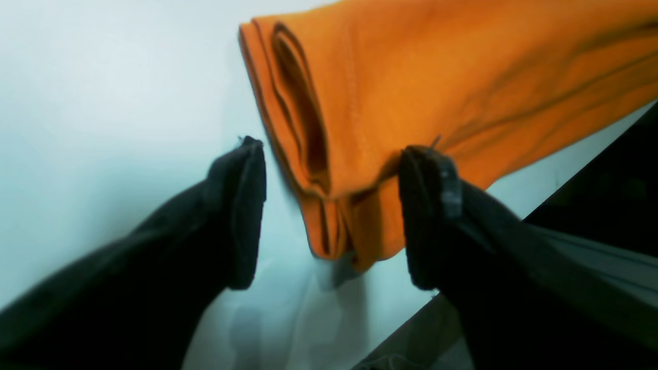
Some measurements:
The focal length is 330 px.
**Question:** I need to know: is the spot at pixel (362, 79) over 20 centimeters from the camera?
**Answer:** no

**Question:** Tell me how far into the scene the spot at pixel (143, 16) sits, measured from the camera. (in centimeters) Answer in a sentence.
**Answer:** Seen from the camera, the spot at pixel (143, 16) lies at a depth of 11.4 centimeters.

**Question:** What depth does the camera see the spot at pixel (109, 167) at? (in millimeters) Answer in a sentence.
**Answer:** In camera coordinates, the spot at pixel (109, 167) has a depth of 119 millimeters.

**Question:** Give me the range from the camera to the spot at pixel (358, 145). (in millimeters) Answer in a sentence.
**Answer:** In camera coordinates, the spot at pixel (358, 145) has a depth of 119 millimeters.

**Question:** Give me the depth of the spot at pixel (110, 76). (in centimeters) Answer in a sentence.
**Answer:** The camera sees the spot at pixel (110, 76) at a depth of 11.4 centimeters.

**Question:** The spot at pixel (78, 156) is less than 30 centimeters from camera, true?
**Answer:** yes

